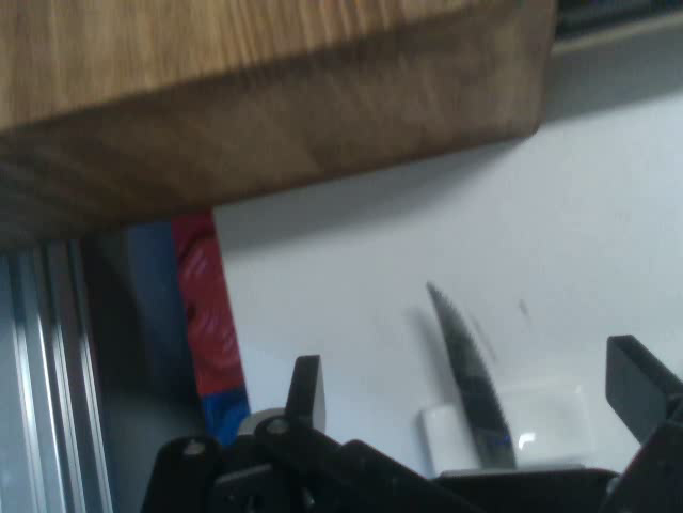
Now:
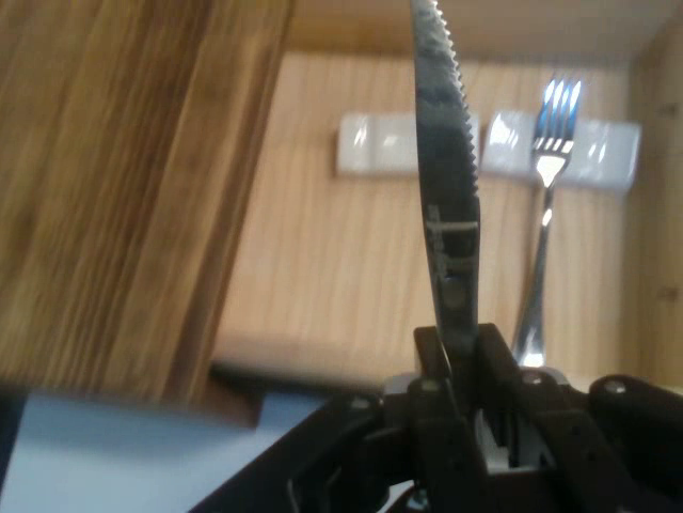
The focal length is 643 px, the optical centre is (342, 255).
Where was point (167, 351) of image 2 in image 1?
out of view
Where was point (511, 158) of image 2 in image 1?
out of view
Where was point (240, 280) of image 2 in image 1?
out of view
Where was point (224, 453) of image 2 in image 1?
[492, 186]
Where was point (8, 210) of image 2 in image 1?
out of view
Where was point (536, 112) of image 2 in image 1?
out of view
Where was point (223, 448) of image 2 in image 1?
[487, 181]
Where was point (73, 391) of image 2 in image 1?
[350, 44]
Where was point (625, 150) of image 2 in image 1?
out of view
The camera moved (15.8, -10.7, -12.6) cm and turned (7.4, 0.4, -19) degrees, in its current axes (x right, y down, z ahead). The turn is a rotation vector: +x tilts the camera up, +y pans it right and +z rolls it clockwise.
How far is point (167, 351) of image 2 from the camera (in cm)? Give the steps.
Match in image 1: out of view, so can't triangulate
Estimated depth ≈ 34.1 cm
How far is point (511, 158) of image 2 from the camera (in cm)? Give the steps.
Match in image 1: out of view, so can't triangulate
Estimated depth ≈ 46.0 cm
